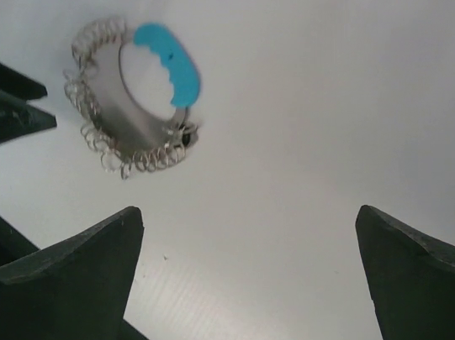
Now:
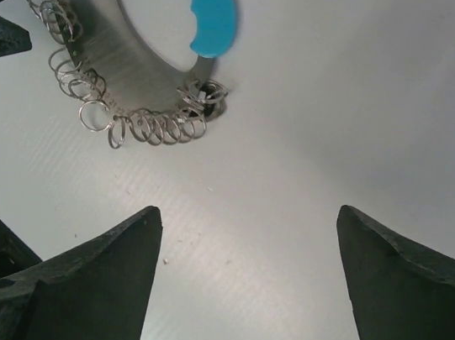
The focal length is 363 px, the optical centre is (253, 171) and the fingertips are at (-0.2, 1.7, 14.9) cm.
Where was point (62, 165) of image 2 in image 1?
[89, 200]
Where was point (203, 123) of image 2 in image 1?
[183, 150]
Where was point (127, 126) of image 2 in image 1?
[133, 162]
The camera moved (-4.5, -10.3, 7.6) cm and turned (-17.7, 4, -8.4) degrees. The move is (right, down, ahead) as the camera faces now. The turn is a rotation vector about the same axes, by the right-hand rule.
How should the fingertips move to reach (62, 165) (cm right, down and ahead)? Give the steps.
In image 1: (89, 200)
Lens distortion: small
With the camera's turn undone = (89, 200) rotated by (17.7, -4, 8.4) degrees = (57, 57)
Disparity in y = 57 - 165 = -108 px
Pixels from centre = 57 - 171 = -114 px
Depth = (focal length * move down - pixels from centre * move ahead) / disparity = (363 * (-10.3) - (-114) * 7.6) / (-108) = (-3738.9 - (-866.4)) / (-108) = -2872.5 / (-108) = 26.6 cm
Right of the camera = (x - centre x) * depth / focal length = (62 - 253) * 26.6 / 363 = -14.0 cm
Down from the camera = (y - centre y) * depth / focal length = (165 - 171) * 26.6 / 363 = -0.4 cm
From the fingertips = (right, down, depth) - fingertips = (-14.0, -0.4, 26.6) - (-0.2, 1.7, 14.9) = (-13.8, -2.1, 11.7) cm
Between the fingers? no
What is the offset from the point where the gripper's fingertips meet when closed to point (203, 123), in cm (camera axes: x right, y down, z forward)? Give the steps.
In image 1: (183, 150)
Lens distortion: small
With the camera's turn undone = (183, 150) rotated by (17.7, -4, 8.4) degrees = (163, 17)
Disparity in y = 17 - 123 = -106 px
Pixels from centre = 17 - 171 = -154 px
Depth = (focal length * move down - pixels from centre * move ahead) / disparity = (363 * (-10.3) - (-154) * 7.6) / (-106) = (-3738.9 - (-1170.4)) / (-106) = -2568.5 / (-106) = 24.2 cm
Right of the camera = (x - centre x) * depth / focal length = (203 - 253) * 24.2 / 363 = -3.3 cm
Down from the camera = (y - centre y) * depth / focal length = (123 - 171) * 24.2 / 363 = -3.2 cm
From the fingertips = (right, down, depth) - fingertips = (-3.3, -3.2, 24.2) - (-0.2, 1.7, 14.9) = (-3.1, -4.9, 9.3) cm
Between the fingers? no
